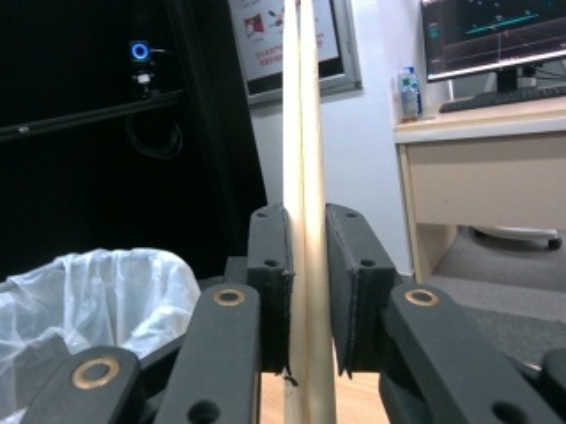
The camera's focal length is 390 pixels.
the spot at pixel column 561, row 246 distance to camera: 1.8 metres.
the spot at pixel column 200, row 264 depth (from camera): 1.8 metres.
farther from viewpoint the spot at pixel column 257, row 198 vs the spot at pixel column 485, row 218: The spot at pixel column 257, row 198.
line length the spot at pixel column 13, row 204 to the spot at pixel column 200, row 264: 0.8 metres.
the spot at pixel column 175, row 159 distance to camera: 1.7 metres.
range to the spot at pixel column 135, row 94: 1.5 metres.
